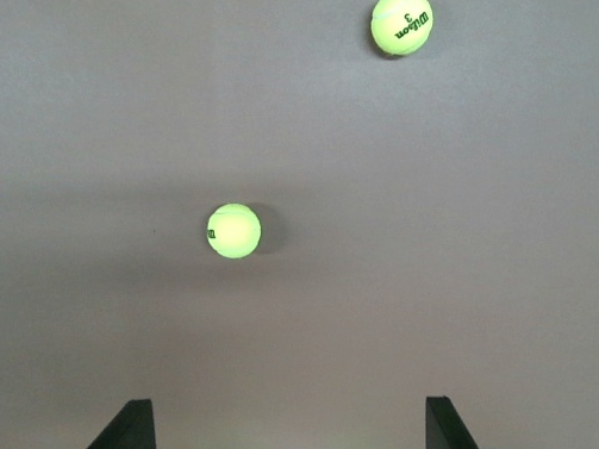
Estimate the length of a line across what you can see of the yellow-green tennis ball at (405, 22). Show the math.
Physical span ≈ 6.7 cm
Opposite edges: (371, 17), (431, 27)
Span in the image = √((431 - 371)² + (27 - 17)²) = 61 px
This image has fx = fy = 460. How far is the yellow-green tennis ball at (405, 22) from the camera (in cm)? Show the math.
Depth = focal length · physical span / span in the image = 460 · 6.7 / 61 = 50.5 cm
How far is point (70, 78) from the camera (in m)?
0.567
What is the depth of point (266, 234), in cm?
61.9
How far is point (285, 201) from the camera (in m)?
0.608
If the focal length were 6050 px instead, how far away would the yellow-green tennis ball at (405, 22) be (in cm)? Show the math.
Depth = focal length · physical span / span in the image = 6050 · 6.7 / 61 = 664.5 cm
